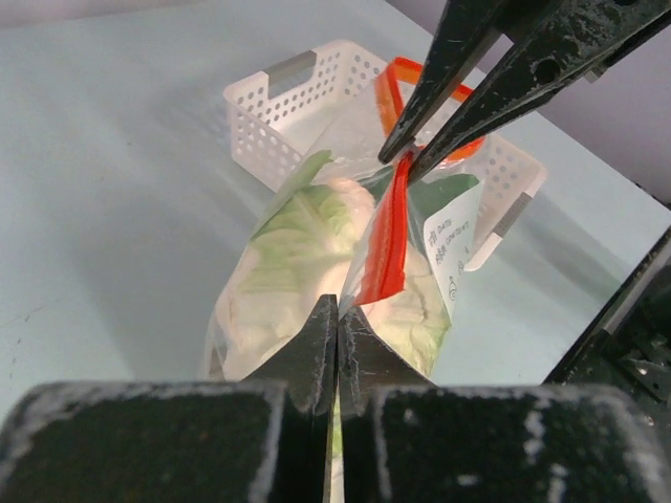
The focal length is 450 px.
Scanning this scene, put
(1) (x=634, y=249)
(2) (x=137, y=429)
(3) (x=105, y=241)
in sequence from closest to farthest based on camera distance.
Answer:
(2) (x=137, y=429) < (3) (x=105, y=241) < (1) (x=634, y=249)

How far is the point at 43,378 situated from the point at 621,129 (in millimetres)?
835

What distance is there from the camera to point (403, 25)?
2.656 feet

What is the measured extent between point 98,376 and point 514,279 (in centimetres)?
41.0

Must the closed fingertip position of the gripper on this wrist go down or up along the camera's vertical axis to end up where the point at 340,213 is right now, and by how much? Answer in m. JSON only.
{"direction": "up", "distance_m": 0.036}

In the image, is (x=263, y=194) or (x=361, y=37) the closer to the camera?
(x=263, y=194)

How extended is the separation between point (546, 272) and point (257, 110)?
14.60 inches

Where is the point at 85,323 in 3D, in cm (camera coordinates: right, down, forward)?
(-19.7, 5.7, 35.7)

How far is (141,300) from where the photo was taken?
379 mm

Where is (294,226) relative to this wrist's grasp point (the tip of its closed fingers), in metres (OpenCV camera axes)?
(-0.020, -0.030, 0.054)

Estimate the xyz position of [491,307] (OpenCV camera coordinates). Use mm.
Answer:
(160, 58, 461)

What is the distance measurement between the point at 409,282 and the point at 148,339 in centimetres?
24.1

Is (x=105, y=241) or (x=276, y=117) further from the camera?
(x=276, y=117)

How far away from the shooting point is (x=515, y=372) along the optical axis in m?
0.419

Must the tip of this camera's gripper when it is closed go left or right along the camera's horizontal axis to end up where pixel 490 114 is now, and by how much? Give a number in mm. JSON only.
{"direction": "right", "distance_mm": 54}

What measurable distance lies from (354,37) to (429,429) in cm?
80.1

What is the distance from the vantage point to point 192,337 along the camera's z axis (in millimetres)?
369

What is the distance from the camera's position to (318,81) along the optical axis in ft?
1.799

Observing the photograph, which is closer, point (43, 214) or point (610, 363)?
point (43, 214)

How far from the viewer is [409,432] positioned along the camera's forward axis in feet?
0.104

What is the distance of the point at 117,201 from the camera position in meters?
0.434

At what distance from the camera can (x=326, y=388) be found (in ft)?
0.250

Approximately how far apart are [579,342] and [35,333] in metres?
0.495

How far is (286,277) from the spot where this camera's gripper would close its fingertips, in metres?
0.049

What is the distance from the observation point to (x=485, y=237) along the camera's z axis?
405 mm

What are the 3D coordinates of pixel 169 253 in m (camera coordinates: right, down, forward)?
(-0.151, 0.001, 0.412)

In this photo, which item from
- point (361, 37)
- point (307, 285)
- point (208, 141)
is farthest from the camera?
point (361, 37)
